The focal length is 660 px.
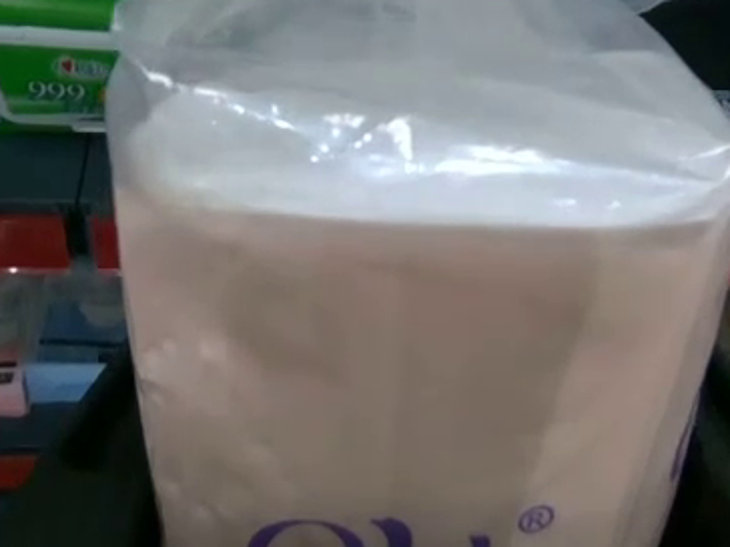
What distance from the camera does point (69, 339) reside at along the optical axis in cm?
75.1

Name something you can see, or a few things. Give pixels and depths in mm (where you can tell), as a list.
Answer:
- held toilet-paper pack [414,319]
- green wipes pack [15,29]: 355 mm

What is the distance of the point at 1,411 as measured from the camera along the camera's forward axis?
2.358ft

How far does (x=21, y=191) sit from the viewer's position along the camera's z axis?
1.303 feet

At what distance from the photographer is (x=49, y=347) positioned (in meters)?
0.74

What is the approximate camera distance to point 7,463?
2.330 ft

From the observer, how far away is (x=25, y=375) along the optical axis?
0.72 m
